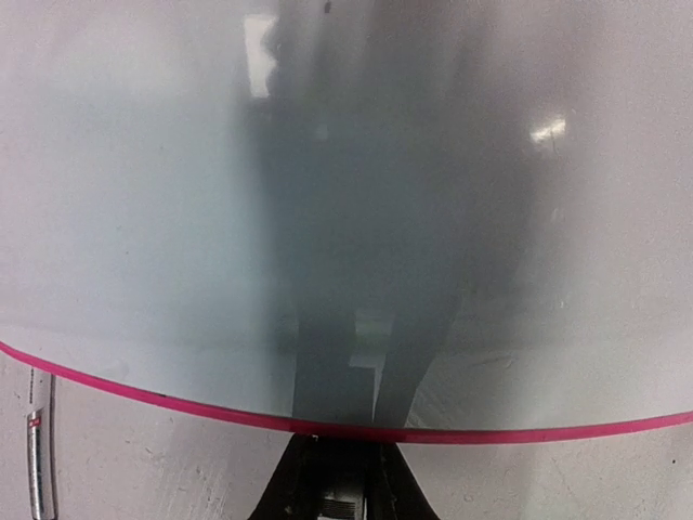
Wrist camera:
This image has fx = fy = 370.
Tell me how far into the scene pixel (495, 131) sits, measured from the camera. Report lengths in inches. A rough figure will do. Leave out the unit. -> 4
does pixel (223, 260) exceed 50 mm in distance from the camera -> Yes
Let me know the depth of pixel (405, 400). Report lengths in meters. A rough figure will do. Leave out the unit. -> 0.10
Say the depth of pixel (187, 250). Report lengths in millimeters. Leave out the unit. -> 110
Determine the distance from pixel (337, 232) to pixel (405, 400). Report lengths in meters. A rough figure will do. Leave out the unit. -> 0.05
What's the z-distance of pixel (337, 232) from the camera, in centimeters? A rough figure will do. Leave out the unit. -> 11
